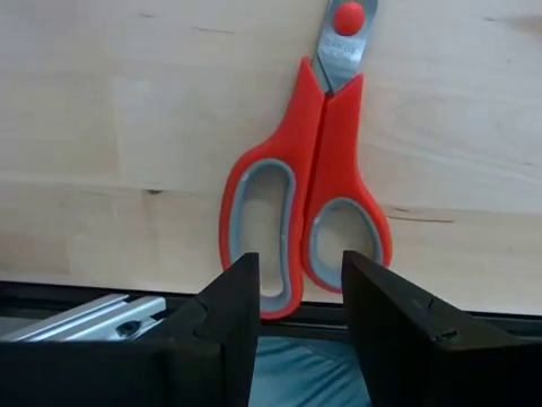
Gripper-to-scissors at pixel (309, 148) alignment offset, please. I need it in mm. -> 4 mm right and 27 mm up should do it.
I need the approach-axis distance from the fingertips to the scissors at pixel (309, 148). I need it in mm. -> Close to 49 mm.
